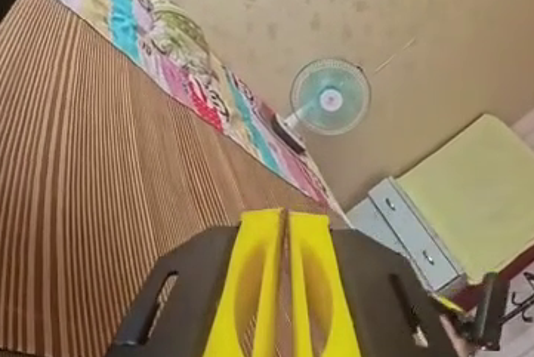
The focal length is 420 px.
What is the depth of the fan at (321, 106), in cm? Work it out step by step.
Actual size ≈ 43.8 cm
Edges: (292, 90), (357, 125)
Apparent size = √((357 − 292)² + (125 − 90)²) = 74 px
Distance from the camera = focal length × actual size / apparent size = 420 × 43.8 / 74 = 248.6 cm
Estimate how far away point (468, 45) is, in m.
2.846
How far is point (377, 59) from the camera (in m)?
2.685
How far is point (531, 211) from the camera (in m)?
2.998
